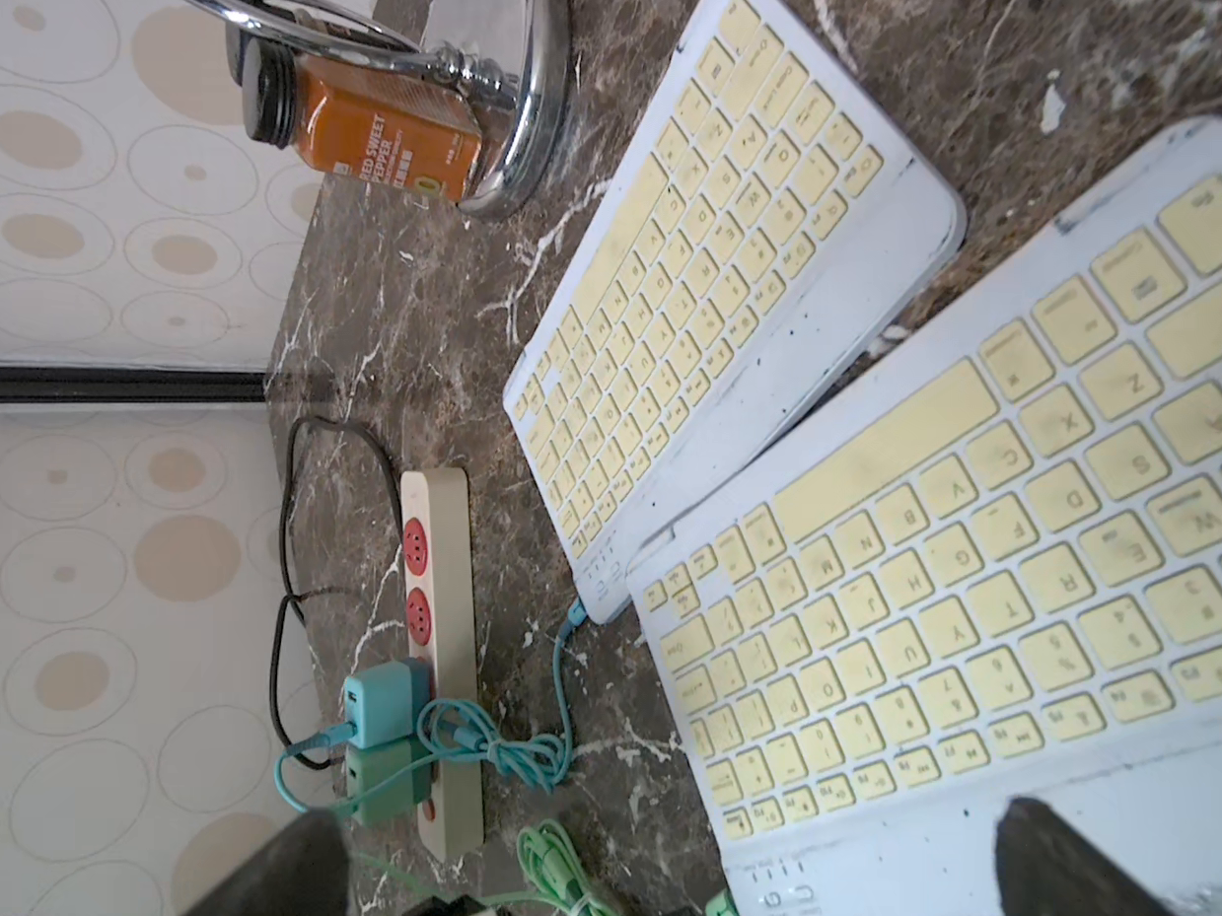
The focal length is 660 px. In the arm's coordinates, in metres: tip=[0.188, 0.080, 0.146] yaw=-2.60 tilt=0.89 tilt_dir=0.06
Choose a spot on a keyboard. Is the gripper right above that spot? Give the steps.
Keyboard: pixel (776, 219)
Where the gripper would land: (1037, 620)
Gap right in the picture ≈ -0.095 m
Gap up in the picture ≈ 0.119 m
Picture right, in the arm's axes = (cos(yaw), sin(yaw)) = (cos(-2.60), sin(-2.60)) = (-0.857, -0.516)
Picture up, in the arm's axes = (-sin(yaw), cos(yaw)) = (0.516, -0.857)
Move = gap right × picture right + gap up × picture up = -0.095 × (-0.857, -0.516) + 0.119 × (0.516, -0.857) = (0.143, -0.053) m
Target = tip + move = (0.188, 0.080) + (0.143, -0.053) = (0.331, 0.027) m
Distance to move = √(0.143² + (-0.053)²) = 0.153 m
Lined up (within 0.02 m)? 0.153 ≥ 0.02, so no
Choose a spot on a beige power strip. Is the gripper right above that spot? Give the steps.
Beige power strip: pixel (434, 494)
Where the gripper would land: (1037, 620)
Gap right in the picture ≈ -0.359 m
Gap up in the picture ≈ -0.006 m (measured parallel to the ground, though from here the point appears above the landing spot)
Picture right, in the arm's axes = (cos(yaw), sin(yaw)) = (cos(-2.60), sin(-2.60)) = (-0.857, -0.516)
Picture up, in the arm's axes = (-sin(yaw), cos(yaw)) = (0.516, -0.857)
Move = gap right × picture right + gap up × picture up = -0.359 × (-0.857, -0.516) + (-0.006) × (0.516, -0.857) = (0.305, 0.190) m
Target = tip + move = (0.188, 0.080) + (0.305, 0.190) = (0.493, 0.270) m
Distance to move = √(0.305² + 0.190²) = 0.359 m
Lined up (within 0.02 m)? 0.359 ≥ 0.02, so no
